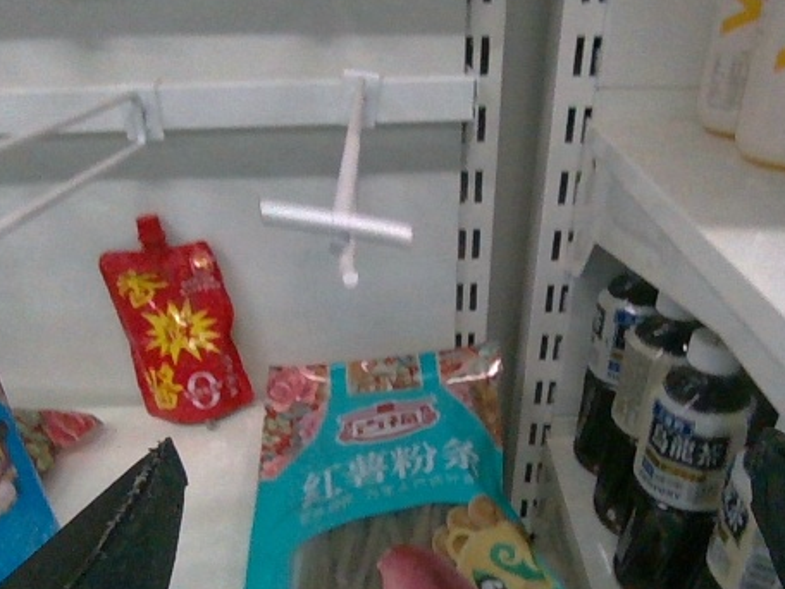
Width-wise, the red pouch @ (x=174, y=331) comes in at 9 centimeters.
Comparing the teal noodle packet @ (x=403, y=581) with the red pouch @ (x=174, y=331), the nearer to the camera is the teal noodle packet.
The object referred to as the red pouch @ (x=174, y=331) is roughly 17 centimeters long.
